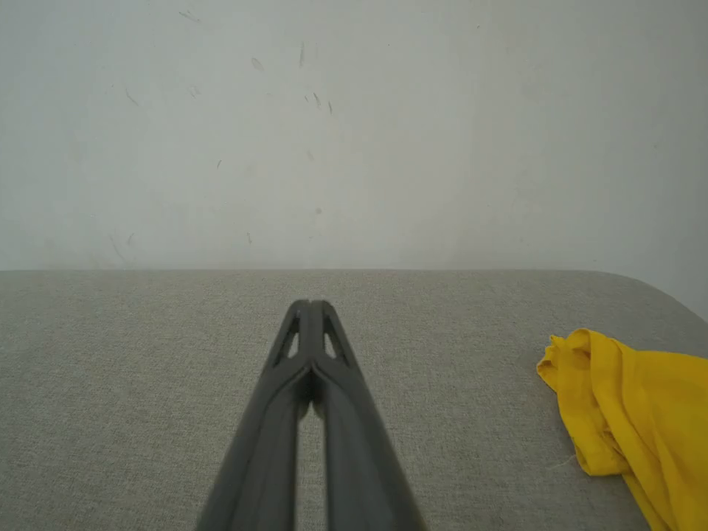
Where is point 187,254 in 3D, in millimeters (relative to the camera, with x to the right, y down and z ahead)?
(-309, -20, 649)

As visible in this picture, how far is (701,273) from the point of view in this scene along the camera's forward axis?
0.615m

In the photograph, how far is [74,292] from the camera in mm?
424

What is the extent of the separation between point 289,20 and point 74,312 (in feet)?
1.465

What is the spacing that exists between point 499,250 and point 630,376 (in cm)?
37.9

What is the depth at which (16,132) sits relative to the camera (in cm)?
54.2

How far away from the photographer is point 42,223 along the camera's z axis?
2.071ft

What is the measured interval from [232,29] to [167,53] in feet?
0.336

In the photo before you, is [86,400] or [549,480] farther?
[86,400]

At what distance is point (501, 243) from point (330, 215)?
0.277 meters

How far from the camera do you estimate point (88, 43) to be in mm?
474

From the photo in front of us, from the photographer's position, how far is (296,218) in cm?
60.3

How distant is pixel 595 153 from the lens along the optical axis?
53.1 centimetres

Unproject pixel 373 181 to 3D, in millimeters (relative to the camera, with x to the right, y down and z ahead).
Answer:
(29, -130, 566)

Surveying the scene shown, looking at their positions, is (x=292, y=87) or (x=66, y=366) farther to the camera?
(x=292, y=87)

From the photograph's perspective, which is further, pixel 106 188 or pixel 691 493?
pixel 106 188

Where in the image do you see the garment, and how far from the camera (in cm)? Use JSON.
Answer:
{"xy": [675, 413], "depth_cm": 23.2}

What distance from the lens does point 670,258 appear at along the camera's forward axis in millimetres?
605
